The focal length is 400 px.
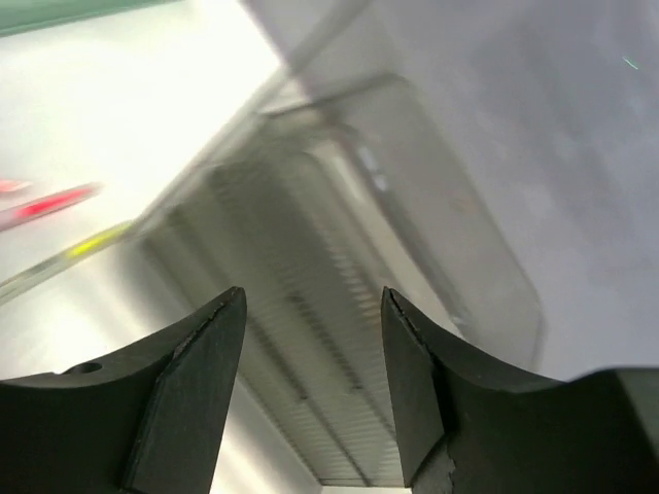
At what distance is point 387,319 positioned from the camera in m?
0.14

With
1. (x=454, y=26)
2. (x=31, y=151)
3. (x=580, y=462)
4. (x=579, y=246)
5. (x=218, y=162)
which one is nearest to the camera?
(x=580, y=462)

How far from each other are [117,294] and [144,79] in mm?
197

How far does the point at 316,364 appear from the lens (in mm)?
254

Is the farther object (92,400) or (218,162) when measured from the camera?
(218,162)

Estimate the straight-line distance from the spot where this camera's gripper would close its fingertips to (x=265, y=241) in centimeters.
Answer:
8.5

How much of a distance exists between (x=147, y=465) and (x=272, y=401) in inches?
9.57

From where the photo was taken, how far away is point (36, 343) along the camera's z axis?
0.743 ft

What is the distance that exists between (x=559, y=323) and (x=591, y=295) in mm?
56

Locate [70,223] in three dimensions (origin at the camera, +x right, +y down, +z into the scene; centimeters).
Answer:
(-17.0, -1.9, 26.2)

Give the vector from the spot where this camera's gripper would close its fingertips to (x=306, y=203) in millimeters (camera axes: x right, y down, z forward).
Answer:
(-5, -41, 52)

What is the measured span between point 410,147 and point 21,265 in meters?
0.41

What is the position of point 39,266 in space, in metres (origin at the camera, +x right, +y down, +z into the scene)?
(-0.174, 0.008, 0.240)

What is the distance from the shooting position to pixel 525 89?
0.41 meters

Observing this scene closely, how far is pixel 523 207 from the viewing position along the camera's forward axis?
1.533 feet

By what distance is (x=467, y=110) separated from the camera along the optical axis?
0.45m

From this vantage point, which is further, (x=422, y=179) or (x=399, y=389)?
(x=422, y=179)

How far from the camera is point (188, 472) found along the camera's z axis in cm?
9.1

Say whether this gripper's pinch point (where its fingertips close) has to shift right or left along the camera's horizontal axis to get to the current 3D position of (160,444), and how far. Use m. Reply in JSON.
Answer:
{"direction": "left", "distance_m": 0.026}

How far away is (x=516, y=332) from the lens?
1.793ft

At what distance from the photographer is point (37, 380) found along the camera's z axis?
0.199 feet

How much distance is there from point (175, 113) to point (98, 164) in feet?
0.31

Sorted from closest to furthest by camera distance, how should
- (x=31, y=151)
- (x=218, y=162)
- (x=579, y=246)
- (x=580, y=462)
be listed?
(x=580, y=462)
(x=218, y=162)
(x=31, y=151)
(x=579, y=246)

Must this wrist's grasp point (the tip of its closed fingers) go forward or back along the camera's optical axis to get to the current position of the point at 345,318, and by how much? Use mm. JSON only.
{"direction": "forward", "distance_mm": 75}

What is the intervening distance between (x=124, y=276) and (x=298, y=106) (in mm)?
310

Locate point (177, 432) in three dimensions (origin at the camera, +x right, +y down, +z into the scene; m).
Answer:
(-0.032, 0.038, 0.084)
